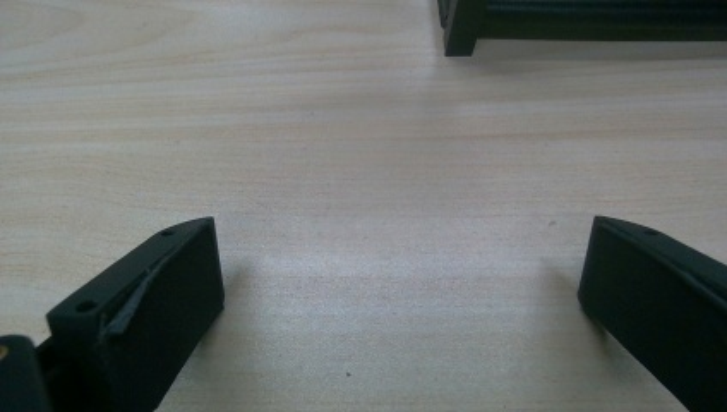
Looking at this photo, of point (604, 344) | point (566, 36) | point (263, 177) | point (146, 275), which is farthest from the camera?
point (566, 36)

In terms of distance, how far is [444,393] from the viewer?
0.088m

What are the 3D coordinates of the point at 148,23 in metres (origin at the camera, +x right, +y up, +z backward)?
(-0.085, 0.072, -0.146)

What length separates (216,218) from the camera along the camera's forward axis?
10.8 cm

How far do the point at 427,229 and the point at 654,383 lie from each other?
6.5 cm

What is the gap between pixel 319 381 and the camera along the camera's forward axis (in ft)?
0.292

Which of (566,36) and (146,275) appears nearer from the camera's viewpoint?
(146,275)

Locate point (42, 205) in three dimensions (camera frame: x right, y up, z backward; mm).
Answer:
(-97, 0, -111)

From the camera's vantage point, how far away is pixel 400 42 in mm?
140

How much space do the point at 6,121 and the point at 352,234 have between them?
4.90 inches

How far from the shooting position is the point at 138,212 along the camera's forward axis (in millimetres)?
109

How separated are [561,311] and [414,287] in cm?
3.8

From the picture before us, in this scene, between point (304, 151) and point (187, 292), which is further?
point (304, 151)

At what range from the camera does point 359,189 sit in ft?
0.368

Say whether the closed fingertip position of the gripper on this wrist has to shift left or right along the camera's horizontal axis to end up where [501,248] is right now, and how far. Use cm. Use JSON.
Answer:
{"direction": "right", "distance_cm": 2.9}

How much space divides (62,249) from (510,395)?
0.125m

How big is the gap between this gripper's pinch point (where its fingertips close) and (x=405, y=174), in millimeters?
18

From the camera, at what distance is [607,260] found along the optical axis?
0.251 ft

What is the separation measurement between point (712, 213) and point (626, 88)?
0.163ft

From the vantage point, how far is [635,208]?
0.109 m

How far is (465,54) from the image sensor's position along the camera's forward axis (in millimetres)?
135

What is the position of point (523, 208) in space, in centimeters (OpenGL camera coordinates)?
(4.7, -0.1, -10.9)

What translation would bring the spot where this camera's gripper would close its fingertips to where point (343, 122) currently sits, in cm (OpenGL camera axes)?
(-1.6, 3.5, -1.0)

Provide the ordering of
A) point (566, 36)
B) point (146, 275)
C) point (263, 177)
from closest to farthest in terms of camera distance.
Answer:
point (146, 275) < point (263, 177) < point (566, 36)

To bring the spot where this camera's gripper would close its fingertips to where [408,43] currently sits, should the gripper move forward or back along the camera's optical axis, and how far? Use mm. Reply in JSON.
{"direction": "forward", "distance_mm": 26}

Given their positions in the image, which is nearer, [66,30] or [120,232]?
[120,232]

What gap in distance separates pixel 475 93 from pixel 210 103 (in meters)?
0.092
